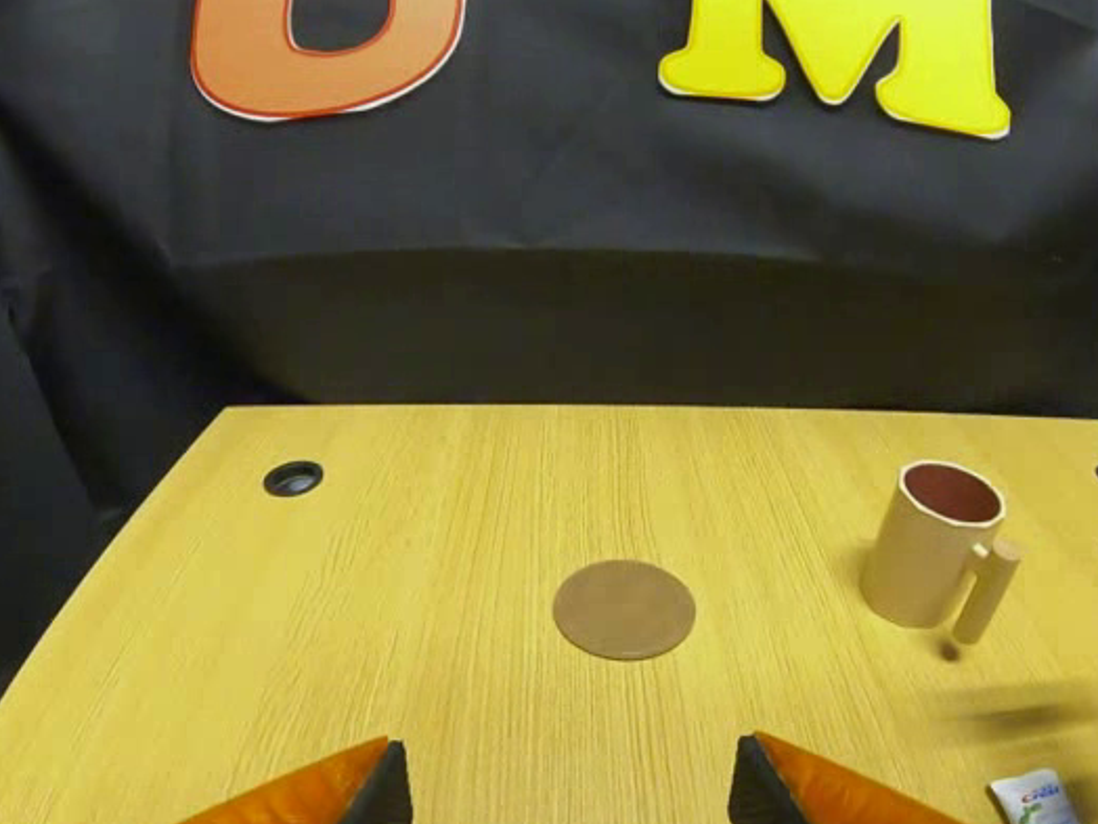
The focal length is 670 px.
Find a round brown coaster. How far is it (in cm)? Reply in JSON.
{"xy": [623, 609], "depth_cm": 41.9}
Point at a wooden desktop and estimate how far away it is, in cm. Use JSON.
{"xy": [422, 596], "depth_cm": 42.8}
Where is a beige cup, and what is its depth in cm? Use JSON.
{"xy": [931, 544], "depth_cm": 37.2}
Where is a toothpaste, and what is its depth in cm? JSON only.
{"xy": [1036, 810], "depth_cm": 26.5}
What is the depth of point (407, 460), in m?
0.567
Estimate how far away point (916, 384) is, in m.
0.627
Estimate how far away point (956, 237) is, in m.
0.518
